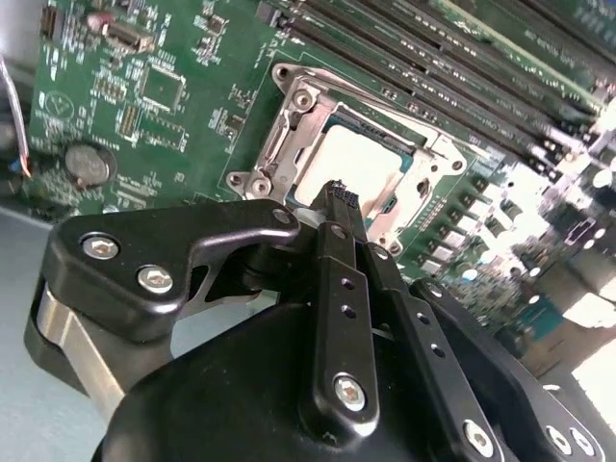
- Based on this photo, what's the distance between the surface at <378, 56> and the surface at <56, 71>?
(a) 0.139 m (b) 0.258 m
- a
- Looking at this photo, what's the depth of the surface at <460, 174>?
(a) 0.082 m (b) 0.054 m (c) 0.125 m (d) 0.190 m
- d
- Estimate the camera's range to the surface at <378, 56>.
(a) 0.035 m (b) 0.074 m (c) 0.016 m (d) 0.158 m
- d
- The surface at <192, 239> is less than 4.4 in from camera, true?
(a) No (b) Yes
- b
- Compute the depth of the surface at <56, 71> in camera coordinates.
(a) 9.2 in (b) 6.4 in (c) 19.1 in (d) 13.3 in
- b
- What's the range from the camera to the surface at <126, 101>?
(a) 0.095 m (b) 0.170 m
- b
